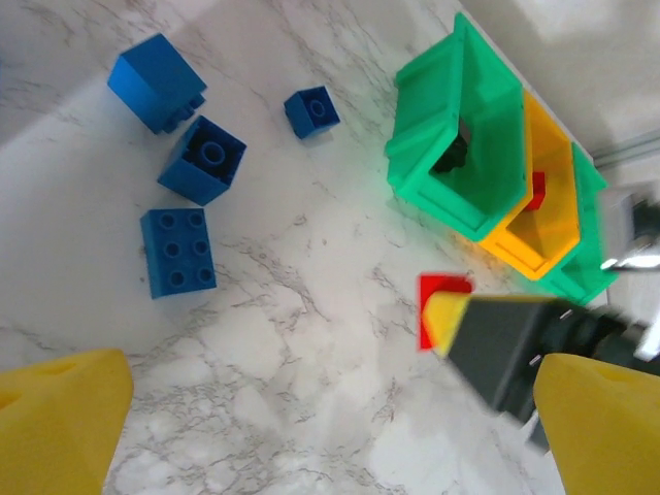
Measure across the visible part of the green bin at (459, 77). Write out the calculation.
Physical span ≈ 17.4 cm
Opposite edges: (398, 72), (521, 197)
Span in the image = √((521 - 398)² + (197 - 72)²) = 175 px
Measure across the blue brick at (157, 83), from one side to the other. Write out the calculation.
Physical span ≈ 4.2 cm
Opposite edges: (130, 108), (184, 60)
Span in the image = √((184 - 130)² + (108 - 60)²) = 72 px
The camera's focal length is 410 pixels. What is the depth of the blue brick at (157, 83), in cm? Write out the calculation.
Depth = focal length · physical span / span in the image = 410 · 4.2 / 72 = 23.9 cm
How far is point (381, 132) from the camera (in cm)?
38.8
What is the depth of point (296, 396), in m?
0.273
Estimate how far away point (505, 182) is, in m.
0.396
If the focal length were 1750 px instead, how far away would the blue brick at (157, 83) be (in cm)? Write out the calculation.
Depth = focal length · physical span / span in the image = 1750 · 4.2 / 72 = 102.1 cm
